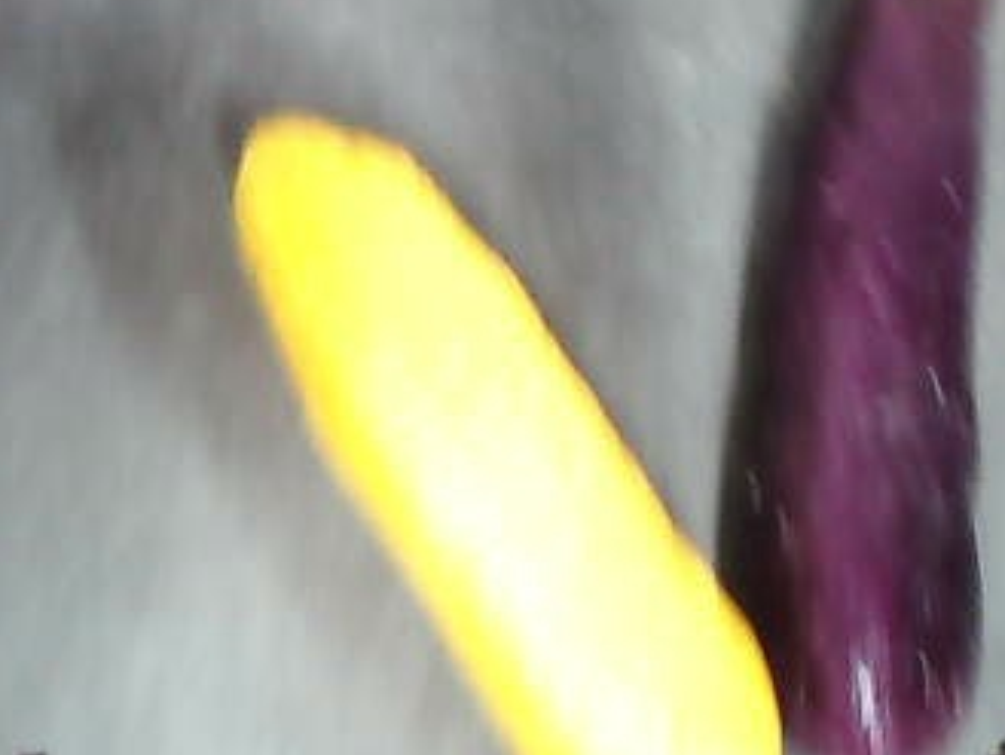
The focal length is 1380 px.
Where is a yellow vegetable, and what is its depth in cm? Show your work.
Pixel: (600, 643)
Endpoints: (395, 557), (609, 425)
Span in the image = sqrt((609 - 395)^2 + (557 - 425)^2) = 251 px
True span: about 4.1 cm
Distance = focal length * true span / span in the image = 1380 * 4.1 / 251 = 22.5 cm
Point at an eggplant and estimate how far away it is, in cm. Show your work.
Pixel: (856, 582)
Endpoints: (761, 300), (969, 307)
Span in the image = sqrt((969 - 761)^2 + (307 - 300)^2) = 208 px
True span: about 3.8 cm
Distance = focal length * true span / span in the image = 1380 * 3.8 / 208 = 25.2 cm
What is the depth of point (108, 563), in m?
0.230
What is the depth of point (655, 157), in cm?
26.8
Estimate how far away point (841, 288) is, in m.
0.249
